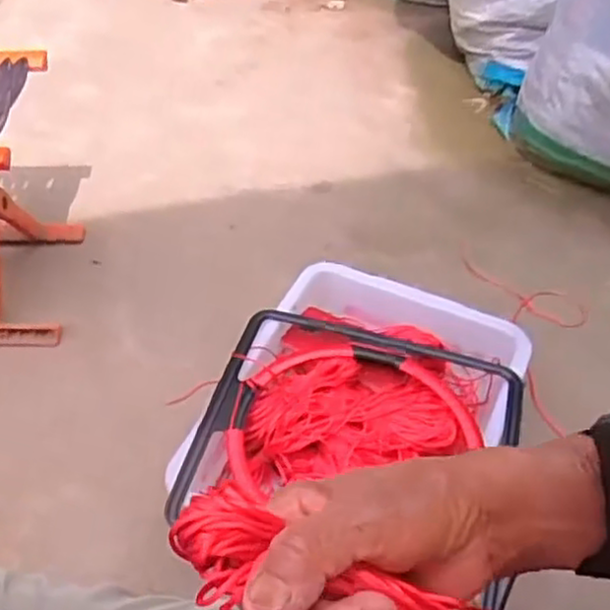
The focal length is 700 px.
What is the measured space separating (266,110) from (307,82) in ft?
0.450

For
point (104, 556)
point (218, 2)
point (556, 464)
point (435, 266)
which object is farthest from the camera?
point (218, 2)

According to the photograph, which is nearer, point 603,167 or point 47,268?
point 47,268

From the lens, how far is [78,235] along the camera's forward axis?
1.148 m

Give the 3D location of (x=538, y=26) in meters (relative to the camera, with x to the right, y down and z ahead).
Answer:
(0.423, -0.519, 1.442)

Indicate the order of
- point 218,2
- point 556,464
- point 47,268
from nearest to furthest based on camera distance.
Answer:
point 556,464
point 47,268
point 218,2

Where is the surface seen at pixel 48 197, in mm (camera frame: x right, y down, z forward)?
(-499, -209, 1308)

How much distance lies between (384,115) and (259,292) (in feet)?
1.771

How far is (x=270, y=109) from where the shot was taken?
150.1cm

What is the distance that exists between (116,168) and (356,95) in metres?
0.538

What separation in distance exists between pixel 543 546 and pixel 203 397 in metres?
0.663

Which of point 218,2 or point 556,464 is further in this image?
point 218,2

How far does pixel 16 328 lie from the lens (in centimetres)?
99.2

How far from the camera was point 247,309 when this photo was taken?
1090mm

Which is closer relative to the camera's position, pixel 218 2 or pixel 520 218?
pixel 520 218

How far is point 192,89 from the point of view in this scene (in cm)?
153.6

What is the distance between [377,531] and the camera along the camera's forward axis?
0.896ft

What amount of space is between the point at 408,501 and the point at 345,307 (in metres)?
0.702

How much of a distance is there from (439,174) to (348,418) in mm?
652

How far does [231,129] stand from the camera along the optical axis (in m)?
1.423

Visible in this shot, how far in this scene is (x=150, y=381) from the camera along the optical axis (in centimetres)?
95.8

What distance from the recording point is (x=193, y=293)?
3.605 feet

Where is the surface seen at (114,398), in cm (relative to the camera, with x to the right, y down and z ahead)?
(-26.4, 13.0, 93.1)
